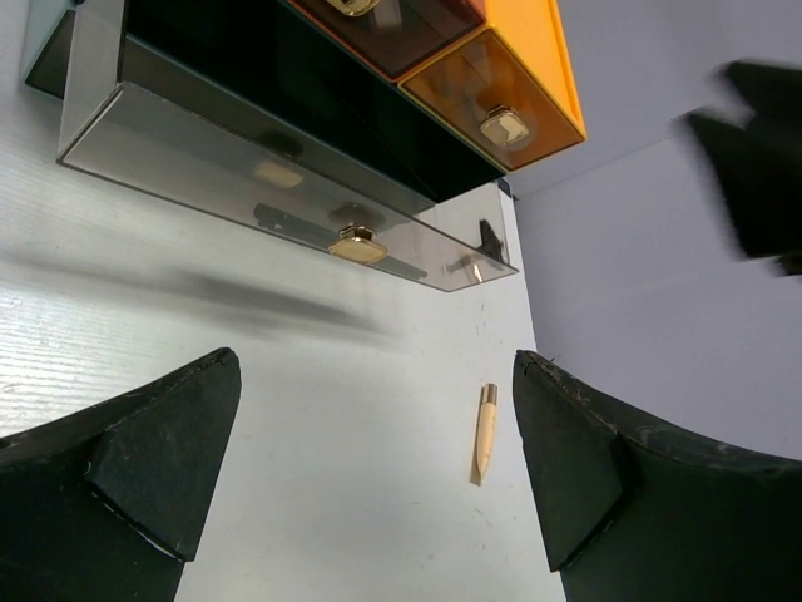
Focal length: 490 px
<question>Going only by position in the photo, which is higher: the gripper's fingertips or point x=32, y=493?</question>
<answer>the gripper's fingertips</answer>
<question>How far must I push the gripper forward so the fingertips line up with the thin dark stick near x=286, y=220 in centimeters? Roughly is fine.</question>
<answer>roughly 14 centimeters</answer>
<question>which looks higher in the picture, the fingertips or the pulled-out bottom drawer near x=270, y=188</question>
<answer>the pulled-out bottom drawer near x=270, y=188</answer>
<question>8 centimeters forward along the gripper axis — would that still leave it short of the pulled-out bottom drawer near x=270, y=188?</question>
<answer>yes</answer>
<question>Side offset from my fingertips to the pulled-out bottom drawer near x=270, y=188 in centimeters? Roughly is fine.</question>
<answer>6 centimeters left</answer>
